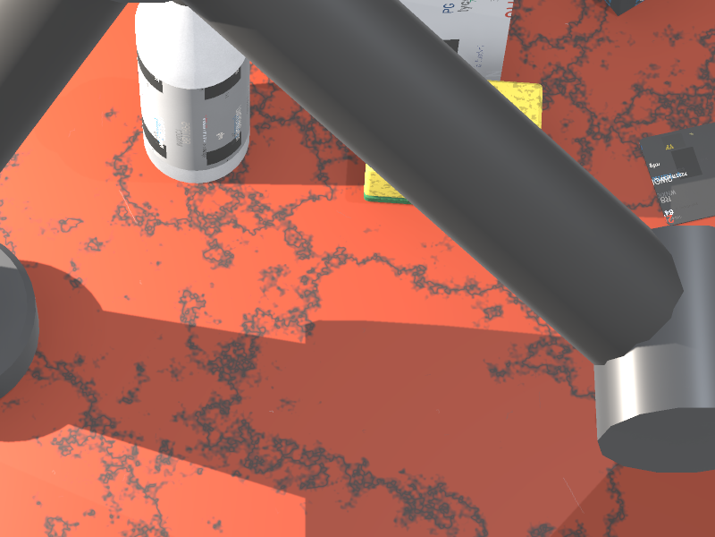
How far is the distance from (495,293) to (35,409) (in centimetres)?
24.9

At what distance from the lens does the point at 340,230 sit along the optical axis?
1.477m

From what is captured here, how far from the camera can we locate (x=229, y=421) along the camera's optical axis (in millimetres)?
1428

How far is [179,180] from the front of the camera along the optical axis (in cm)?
148.5

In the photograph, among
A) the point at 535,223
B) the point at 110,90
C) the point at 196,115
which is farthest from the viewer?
the point at 110,90

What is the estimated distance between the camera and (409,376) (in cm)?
144.3

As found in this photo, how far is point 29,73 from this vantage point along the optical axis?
1.133m

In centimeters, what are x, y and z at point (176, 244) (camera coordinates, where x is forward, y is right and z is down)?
(147.0, -9.6, -1.3)

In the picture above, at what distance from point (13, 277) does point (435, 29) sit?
0.255m

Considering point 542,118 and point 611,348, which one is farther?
point 542,118

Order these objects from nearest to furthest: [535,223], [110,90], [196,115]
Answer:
[535,223]
[196,115]
[110,90]

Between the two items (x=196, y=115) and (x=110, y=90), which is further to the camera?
(x=110, y=90)

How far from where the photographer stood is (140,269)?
1.463m

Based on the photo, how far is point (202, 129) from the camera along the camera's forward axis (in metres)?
1.430

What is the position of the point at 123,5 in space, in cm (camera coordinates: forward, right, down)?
(110.1, -9.3, -10.4)

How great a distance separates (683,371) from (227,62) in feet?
1.268

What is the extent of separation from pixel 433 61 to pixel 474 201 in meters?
0.056

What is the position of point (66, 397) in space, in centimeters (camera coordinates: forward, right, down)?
(143.1, -15.0, 6.7)

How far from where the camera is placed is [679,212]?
1.487 metres

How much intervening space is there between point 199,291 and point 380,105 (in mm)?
425

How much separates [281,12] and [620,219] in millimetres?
160

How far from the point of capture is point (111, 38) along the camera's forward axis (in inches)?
59.88
